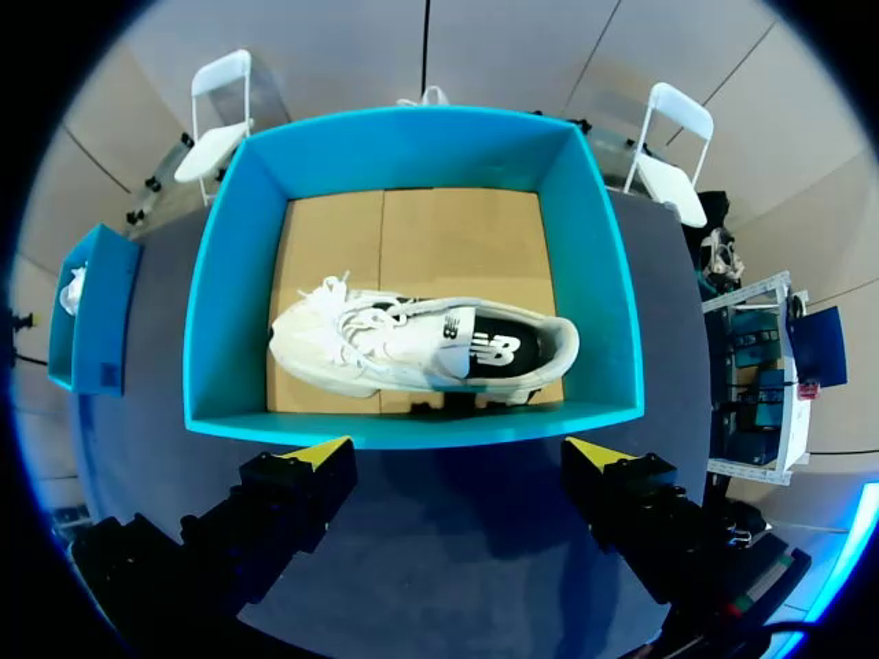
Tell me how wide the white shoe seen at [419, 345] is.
Approximately 0.074 meters
